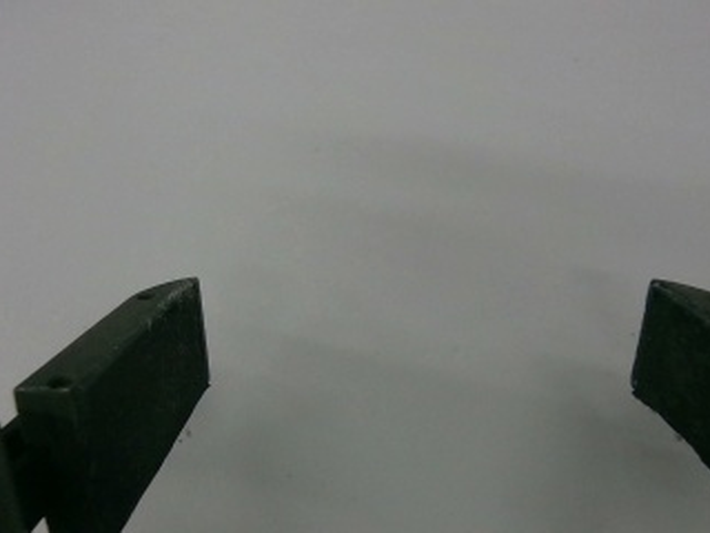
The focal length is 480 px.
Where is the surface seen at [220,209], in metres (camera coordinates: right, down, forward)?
(-0.038, -0.016, 0.140)

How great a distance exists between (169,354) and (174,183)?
0.270 feet

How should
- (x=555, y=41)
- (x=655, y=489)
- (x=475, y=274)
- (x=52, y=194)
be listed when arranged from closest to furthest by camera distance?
1. (x=655, y=489)
2. (x=475, y=274)
3. (x=52, y=194)
4. (x=555, y=41)

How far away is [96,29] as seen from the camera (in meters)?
0.19

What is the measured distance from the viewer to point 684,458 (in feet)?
0.32

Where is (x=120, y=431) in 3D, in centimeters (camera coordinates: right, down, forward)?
(-3.1, 2.2, 6.4)

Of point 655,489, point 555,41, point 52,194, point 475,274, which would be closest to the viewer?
point 655,489

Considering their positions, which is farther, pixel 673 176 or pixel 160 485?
pixel 673 176

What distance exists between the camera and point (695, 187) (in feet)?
0.44

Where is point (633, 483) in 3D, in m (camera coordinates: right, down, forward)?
(0.058, 0.045, 0.097)

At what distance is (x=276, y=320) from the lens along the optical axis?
121 millimetres

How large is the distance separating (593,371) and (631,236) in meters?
0.04

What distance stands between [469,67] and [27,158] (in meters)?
0.15

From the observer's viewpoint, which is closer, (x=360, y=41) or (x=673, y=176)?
(x=673, y=176)

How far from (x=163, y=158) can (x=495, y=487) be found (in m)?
0.13

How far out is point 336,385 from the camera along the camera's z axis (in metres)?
0.11

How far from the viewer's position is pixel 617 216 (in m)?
0.13

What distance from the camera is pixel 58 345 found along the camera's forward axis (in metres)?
0.12

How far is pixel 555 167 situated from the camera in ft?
0.46

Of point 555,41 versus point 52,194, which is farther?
point 555,41

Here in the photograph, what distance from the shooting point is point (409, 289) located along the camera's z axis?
0.12 meters

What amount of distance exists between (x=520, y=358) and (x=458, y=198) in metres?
0.05
